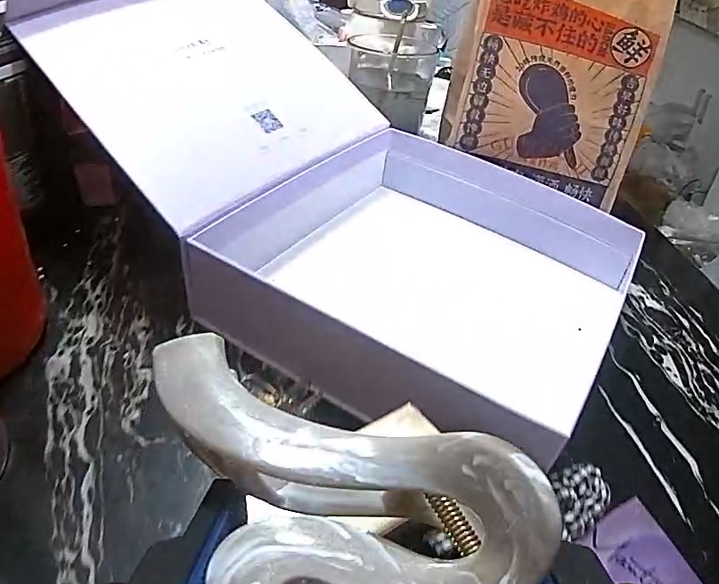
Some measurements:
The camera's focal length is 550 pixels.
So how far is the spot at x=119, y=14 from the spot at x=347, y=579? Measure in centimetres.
40.0
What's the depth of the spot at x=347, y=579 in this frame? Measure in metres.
0.082
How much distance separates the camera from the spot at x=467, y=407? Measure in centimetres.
23.1
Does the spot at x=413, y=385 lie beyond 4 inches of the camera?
yep
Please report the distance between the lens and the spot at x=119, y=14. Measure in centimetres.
33.7
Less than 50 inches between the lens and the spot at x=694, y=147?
nope
